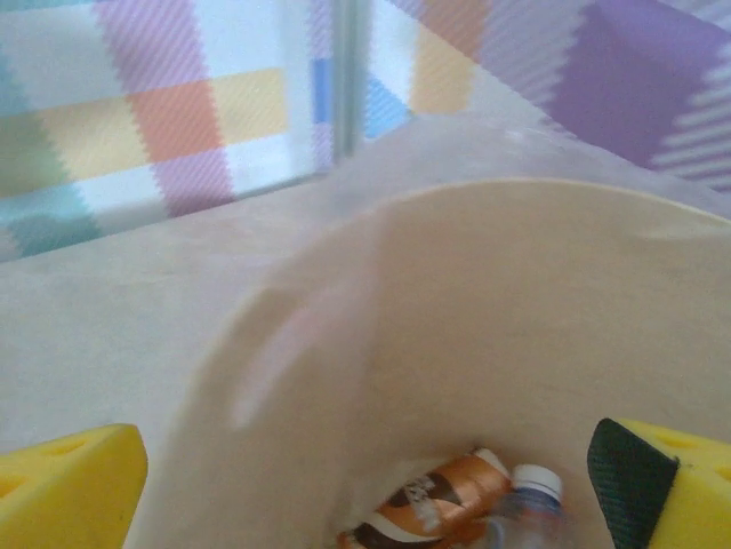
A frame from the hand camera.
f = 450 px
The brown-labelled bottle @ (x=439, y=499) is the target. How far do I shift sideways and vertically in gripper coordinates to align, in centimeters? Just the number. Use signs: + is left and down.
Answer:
-5.6, +22.1
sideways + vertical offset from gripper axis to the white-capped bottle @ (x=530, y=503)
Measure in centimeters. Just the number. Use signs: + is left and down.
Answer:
-11.7, +20.7
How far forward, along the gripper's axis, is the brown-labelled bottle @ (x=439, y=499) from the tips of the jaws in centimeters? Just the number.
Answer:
15.5
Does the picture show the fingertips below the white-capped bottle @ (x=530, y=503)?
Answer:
no
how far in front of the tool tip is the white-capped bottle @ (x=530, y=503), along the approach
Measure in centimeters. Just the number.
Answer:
14.1
